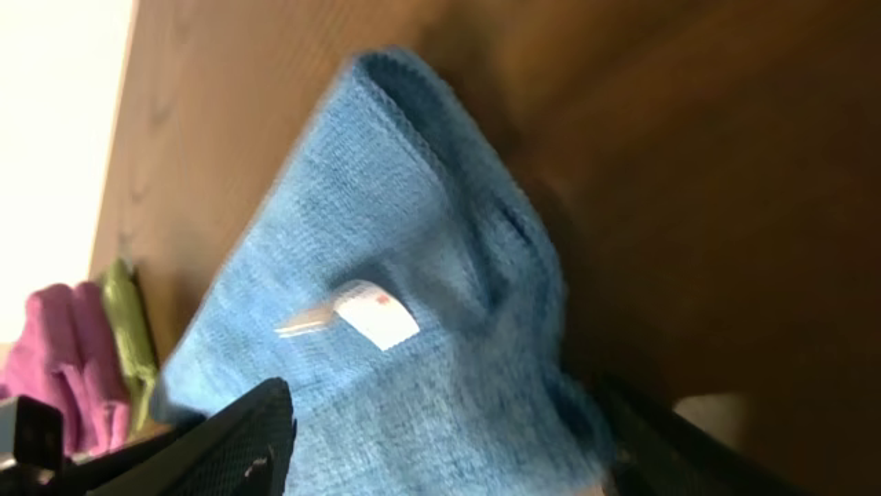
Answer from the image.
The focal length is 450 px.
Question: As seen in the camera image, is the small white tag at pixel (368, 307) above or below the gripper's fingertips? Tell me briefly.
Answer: In the camera image, the small white tag at pixel (368, 307) is above the gripper's fingertips.

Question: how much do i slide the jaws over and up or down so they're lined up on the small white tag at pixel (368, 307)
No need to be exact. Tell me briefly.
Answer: Approximately 20 mm left and 2 mm up.

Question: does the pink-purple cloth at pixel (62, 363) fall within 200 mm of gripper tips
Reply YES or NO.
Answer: NO

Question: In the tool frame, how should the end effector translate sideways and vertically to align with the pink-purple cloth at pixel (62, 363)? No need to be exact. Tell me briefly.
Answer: It's 313 mm left and 171 mm down.

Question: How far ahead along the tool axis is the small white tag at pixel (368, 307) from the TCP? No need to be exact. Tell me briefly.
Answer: 37 mm ahead.

